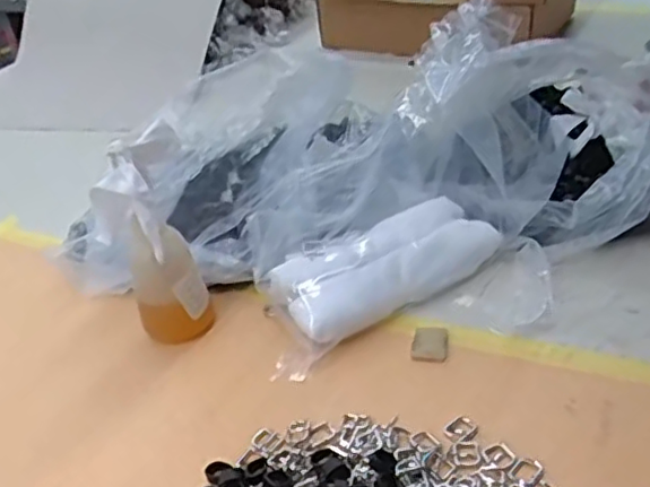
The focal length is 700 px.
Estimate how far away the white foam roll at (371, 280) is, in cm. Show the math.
Endpoints: (293, 322), (489, 224)
Real span ≈ 20.0 cm
Span in pixels = √((489 - 293)² + (322 - 224)²) = 219 px
Depth = focal length · real span / span in pixels = 700 · 20.0 / 219 = 63.9 cm
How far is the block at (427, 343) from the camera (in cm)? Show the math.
Endpoints: (411, 345), (448, 345)
Real span ≈ 3.1 cm
Span in pixels = 448 - 411 = 37 px
Depth = focal length · real span / span in pixels = 700 · 3.1 / 37 = 58.6 cm
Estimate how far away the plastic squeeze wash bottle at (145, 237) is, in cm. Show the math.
Endpoints: (119, 155), (199, 337)
Real span ≈ 17.1 cm
Span in pixels = √((199 - 119)² + (337 - 155)²) = 199 px
Depth = focal length · real span / span in pixels = 700 · 17.1 / 199 = 60.2 cm
